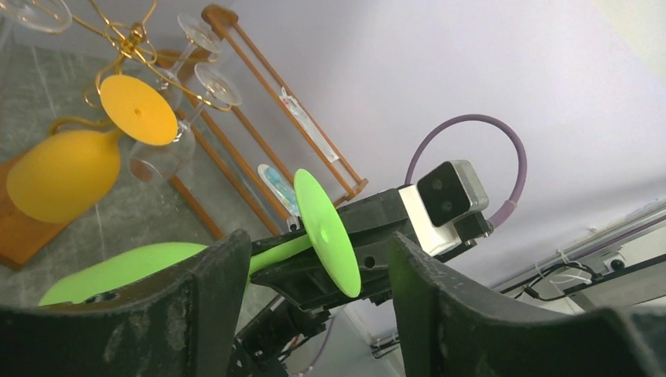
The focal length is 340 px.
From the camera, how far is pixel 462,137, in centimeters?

79.2 centimeters

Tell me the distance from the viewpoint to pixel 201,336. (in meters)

0.086 meters

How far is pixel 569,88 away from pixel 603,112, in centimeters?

8.4 centimeters

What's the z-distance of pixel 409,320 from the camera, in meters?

0.094 meters

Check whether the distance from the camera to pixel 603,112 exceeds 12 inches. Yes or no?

yes

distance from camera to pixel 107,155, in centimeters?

34.2 centimeters

